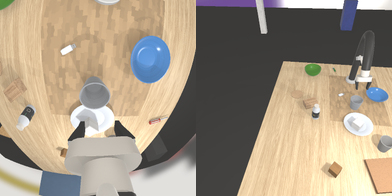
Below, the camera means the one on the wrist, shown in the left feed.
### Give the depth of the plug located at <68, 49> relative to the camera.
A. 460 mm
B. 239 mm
B.

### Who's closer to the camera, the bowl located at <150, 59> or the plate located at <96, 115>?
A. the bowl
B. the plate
A.

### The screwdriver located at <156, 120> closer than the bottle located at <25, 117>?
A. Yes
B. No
B.

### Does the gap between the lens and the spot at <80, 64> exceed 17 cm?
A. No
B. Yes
B.

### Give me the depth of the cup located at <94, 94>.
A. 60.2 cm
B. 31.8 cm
B.

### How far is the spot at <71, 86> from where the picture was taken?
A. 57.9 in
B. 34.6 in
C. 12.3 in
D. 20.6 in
C.

